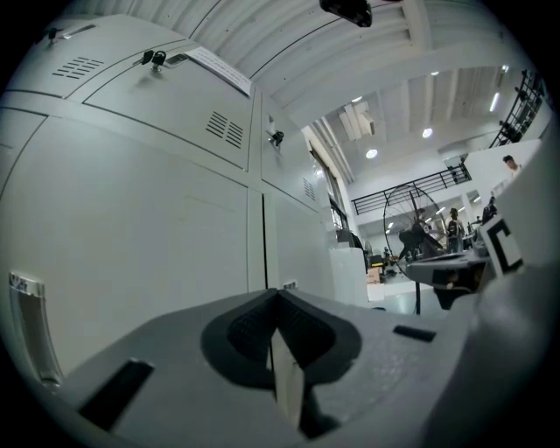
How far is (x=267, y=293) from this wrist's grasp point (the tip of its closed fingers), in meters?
0.02

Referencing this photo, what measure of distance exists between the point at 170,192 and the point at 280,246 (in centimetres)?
16.7

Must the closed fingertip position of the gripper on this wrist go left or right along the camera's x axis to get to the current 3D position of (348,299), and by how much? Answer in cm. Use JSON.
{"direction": "right", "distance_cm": 27.0}

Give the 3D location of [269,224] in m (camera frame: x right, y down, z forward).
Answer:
(-0.014, 0.001, 0.206)

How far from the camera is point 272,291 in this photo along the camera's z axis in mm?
100

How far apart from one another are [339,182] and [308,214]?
17.455ft

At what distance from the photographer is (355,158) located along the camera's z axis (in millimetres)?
4151

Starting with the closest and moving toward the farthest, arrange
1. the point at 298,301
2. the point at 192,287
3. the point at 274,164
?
the point at 298,301 < the point at 192,287 < the point at 274,164

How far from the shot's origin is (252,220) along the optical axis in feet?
0.62

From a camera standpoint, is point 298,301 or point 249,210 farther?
point 249,210

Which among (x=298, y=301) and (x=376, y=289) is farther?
(x=376, y=289)

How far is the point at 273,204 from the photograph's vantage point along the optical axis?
8.65 inches

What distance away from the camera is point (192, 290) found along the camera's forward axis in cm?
10.4

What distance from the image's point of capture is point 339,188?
4.83 metres

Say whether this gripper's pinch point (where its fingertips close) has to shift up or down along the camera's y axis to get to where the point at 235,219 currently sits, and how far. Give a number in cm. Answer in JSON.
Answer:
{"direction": "up", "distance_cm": 6.0}

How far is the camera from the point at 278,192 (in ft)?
0.85

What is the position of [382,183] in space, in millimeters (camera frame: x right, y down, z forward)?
(3838, -1507, 3984)

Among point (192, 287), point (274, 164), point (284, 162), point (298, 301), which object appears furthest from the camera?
point (284, 162)

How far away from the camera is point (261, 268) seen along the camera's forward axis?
17.7cm

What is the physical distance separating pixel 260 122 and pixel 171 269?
352mm

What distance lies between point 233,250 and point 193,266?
0.05 meters

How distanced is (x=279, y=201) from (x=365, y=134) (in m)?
4.97

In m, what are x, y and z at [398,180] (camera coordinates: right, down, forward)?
(4.273, -1.551, 3.590)

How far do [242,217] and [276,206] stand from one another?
72mm

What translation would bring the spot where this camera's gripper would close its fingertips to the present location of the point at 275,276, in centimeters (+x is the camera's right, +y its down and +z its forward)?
(-1.3, 2.2, 7.3)

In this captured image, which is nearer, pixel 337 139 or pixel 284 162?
pixel 284 162

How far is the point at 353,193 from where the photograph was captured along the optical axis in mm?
4663
